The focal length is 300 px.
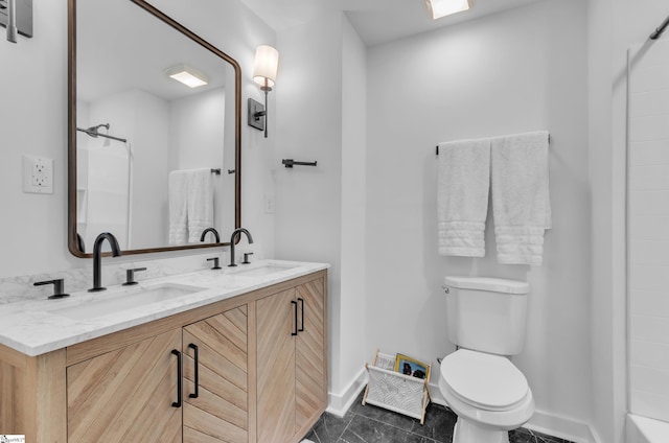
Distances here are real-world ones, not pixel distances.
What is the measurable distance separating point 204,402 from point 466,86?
2148 mm

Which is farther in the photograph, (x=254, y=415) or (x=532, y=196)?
(x=532, y=196)

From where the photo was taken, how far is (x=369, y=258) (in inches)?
87.4

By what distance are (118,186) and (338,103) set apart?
1.26 meters

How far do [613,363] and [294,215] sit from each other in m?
1.80

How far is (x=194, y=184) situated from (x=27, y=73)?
72 centimetres

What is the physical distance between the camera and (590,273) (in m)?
1.63

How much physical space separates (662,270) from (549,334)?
0.65 meters

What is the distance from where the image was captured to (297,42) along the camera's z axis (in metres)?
2.06

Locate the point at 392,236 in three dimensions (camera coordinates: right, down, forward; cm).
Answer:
(41, 11, 214)

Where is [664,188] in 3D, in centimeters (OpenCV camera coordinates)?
(137, -14, 126)

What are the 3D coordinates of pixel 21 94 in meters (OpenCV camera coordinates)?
(-1.04, -0.42, 1.01)

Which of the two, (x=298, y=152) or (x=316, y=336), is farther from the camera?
(x=298, y=152)

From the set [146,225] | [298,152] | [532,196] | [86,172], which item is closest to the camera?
[86,172]

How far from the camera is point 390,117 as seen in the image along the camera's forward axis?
2152 mm

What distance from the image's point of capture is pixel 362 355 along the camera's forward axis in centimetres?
217

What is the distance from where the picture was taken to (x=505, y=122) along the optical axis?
1.83m

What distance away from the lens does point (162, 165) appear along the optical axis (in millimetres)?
1455

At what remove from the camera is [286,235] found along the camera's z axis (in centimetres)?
207

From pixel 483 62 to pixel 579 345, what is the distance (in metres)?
1.74

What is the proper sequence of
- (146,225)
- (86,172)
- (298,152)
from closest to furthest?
(86,172)
(146,225)
(298,152)

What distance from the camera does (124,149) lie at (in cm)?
130

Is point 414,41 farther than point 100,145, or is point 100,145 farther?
point 414,41
